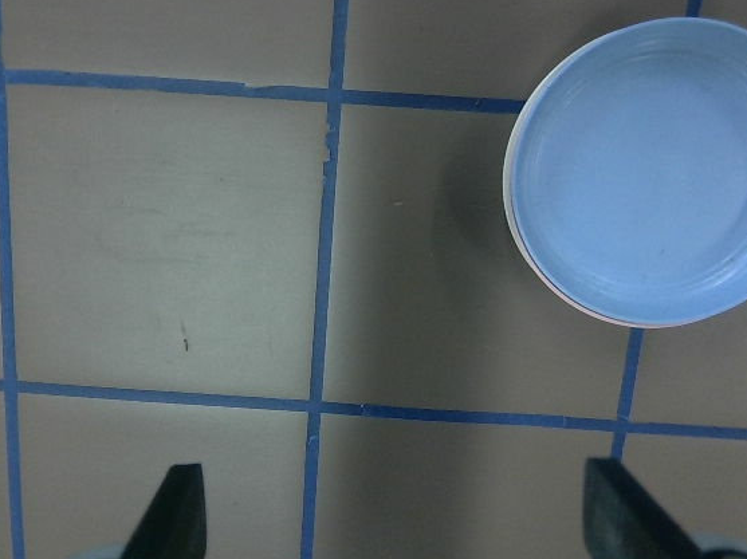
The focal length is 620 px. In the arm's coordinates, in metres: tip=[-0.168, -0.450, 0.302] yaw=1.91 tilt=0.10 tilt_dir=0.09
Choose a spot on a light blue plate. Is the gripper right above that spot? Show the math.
Light blue plate: at (637, 165)
Going straight down, the gripper lands at: (367, 246)
Offset right in the picture ≈ 0.191 m
Offset up in the picture ≈ 0.059 m
Picture right, in the arm's axes = (cos(yaw), sin(yaw)) = (cos(1.91), sin(1.91)) = (-0.333, 0.943)
Picture up, in the arm's axes = (-sin(yaw), cos(yaw)) = (-0.943, -0.333)
Move = offset right × picture right + offset up × picture up = 0.191 × (-0.333, 0.943) + 0.059 × (-0.943, -0.333) = (-0.119, 0.160) m
New position = tip + move = (-0.168, -0.450) + (-0.119, 0.160) = (-0.287, -0.290) m
Length of the move = √((-0.119)² + 0.160²) = 0.199 m
Lined up (within 0.02 m)? 0.199 ≥ 0.02, so no
